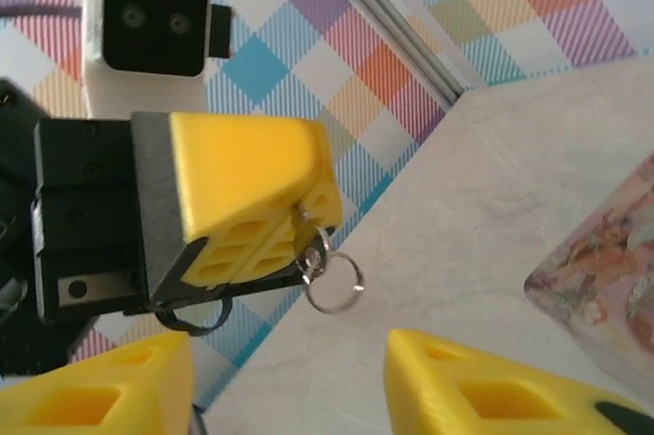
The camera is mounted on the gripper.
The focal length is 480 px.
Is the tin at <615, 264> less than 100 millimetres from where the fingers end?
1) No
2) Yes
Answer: 1) No
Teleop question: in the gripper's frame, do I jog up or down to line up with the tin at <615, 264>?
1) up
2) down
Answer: 2) down
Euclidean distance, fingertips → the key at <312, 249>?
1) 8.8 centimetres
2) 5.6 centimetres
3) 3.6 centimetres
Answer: 3) 3.6 centimetres
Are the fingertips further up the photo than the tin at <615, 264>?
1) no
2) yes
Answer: 1) no
